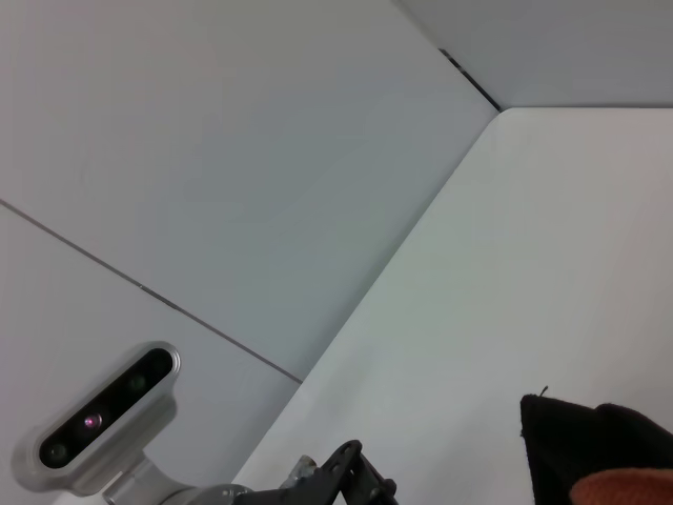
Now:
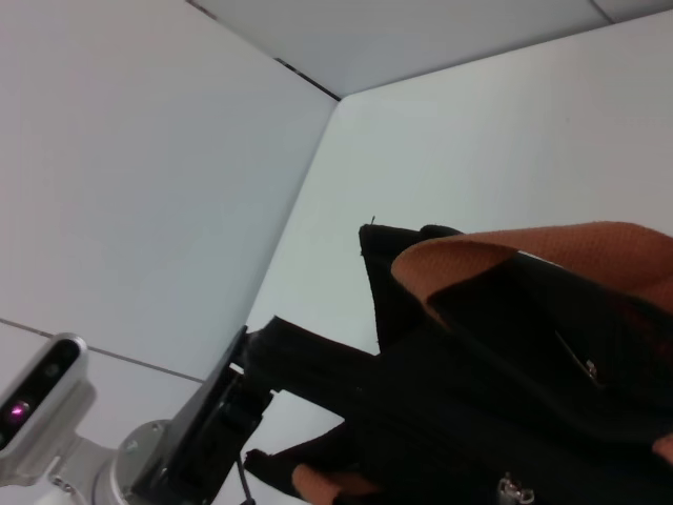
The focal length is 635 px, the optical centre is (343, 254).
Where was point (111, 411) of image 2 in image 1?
[190, 384]
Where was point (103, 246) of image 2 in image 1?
[219, 217]
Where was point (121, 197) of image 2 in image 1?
[248, 170]
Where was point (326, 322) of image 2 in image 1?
[431, 359]
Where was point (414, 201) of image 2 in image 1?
[569, 255]
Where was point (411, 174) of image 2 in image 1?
[571, 221]
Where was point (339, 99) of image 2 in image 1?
[500, 109]
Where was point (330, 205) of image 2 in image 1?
[463, 228]
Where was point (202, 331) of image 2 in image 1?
[296, 325]
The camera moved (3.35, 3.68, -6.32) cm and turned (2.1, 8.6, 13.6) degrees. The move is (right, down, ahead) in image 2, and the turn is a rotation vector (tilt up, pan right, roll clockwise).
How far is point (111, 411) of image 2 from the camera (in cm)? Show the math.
In image 1: (190, 384)
Lens distortion: small
Without the rotation = (190, 384) rotated by (-2.1, -8.6, -13.6) degrees = (124, 461)
Shift in y = 461 − 411 = 50 px
Pixels from centre = 461 − 254 = 207 px
Depth = (focal length × move down − pixels from centre × move ahead) / shift = (635 × 3.68 − 207 × (-6.32)) / 50 = (2336.8 − (-1308.24)) / 50 = 3645.04 / 50 = 72.9 cm
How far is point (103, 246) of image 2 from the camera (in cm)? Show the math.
In image 1: (219, 217)
Lens distortion: small
Without the rotation = (219, 217) rotated by (-2.1, -8.6, -13.6) degrees = (115, 282)
Shift in y = 282 − 246 = 36 px
Pixels from centre = 282 − 254 = 28 px
Depth = (focal length × move down − pixels from centre × move ahead) / shift = (635 × 3.68 − 28 × (-6.32)) / 36 = (2336.8 − (-176.96)) / 36 = 2513.76 / 36 = 69.8 cm
